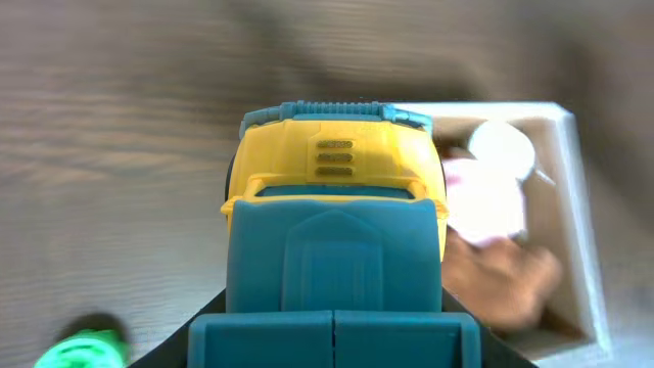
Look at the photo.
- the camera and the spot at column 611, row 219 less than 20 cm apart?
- no
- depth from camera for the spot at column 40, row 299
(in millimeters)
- roughly 242 mm
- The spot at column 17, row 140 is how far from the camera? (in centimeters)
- roughly 25.1 cm
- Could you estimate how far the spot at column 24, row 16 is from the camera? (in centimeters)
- roughly 26.2 cm
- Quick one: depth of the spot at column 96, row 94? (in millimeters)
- roughly 269 mm
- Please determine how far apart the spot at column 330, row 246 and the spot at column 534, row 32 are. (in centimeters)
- roughly 46.5 cm
